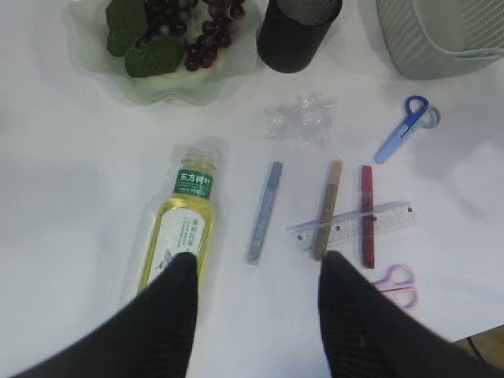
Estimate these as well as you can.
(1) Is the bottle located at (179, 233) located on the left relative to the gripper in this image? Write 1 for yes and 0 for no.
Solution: 1
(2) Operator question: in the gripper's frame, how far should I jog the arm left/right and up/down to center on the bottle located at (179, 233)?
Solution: left by 78 mm, down by 123 mm
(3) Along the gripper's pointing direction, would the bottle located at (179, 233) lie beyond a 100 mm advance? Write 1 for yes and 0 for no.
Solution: 1
